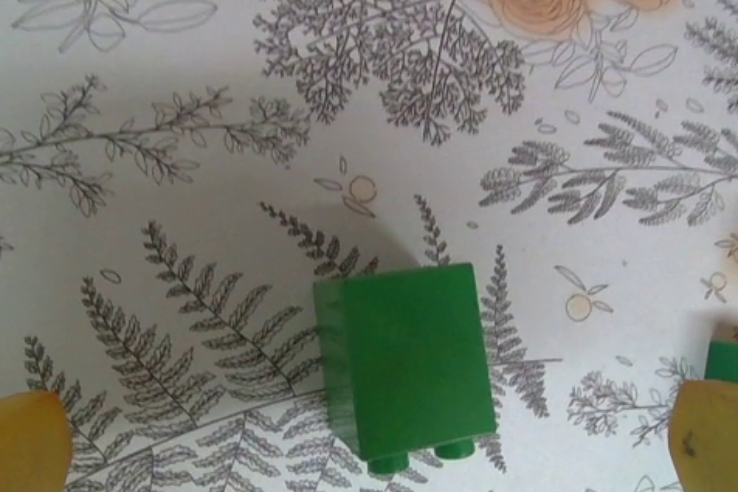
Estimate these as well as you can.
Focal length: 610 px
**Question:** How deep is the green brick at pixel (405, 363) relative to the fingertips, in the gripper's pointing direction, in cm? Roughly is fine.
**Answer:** About 3 cm

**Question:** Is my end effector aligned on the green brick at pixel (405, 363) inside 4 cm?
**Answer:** Yes

